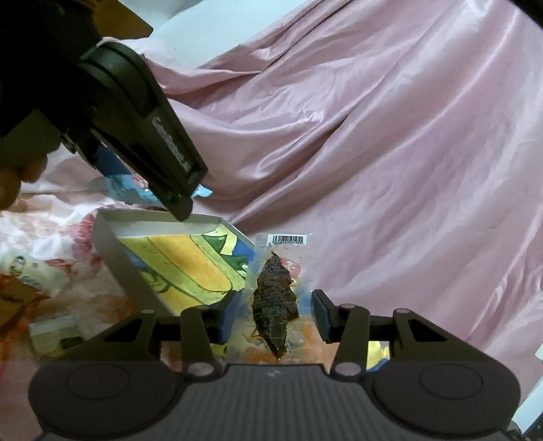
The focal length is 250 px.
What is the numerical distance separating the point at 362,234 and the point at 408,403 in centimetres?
47.1

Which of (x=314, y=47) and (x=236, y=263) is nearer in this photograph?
(x=236, y=263)

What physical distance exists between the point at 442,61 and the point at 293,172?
0.456 metres

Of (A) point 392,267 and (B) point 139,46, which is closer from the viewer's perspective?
(A) point 392,267

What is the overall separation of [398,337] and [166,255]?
0.880 feet

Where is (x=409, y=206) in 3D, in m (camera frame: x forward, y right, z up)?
(0.454, 0.271, 0.058)

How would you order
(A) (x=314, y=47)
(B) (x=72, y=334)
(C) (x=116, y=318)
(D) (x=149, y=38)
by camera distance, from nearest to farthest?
(B) (x=72, y=334) → (C) (x=116, y=318) → (A) (x=314, y=47) → (D) (x=149, y=38)

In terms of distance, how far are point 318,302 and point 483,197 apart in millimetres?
472

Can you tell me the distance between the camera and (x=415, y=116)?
0.455 metres

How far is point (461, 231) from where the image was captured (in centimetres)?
38.5

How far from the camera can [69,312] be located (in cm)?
17.3

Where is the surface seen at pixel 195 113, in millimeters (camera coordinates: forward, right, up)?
(343, -123, 187)

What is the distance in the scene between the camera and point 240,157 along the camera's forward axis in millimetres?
389

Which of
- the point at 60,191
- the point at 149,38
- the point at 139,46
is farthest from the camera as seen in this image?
the point at 149,38

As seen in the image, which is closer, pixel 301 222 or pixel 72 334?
pixel 72 334

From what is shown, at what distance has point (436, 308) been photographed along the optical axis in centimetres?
42.4

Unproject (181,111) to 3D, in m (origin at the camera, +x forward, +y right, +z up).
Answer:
(0.329, -0.142, 0.188)

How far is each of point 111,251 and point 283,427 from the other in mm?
210

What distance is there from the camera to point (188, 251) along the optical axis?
322 mm

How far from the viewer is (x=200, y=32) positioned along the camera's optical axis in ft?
2.586

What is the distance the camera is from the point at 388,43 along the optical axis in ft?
1.484

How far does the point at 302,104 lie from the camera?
1.533 ft

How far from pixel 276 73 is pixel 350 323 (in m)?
0.523
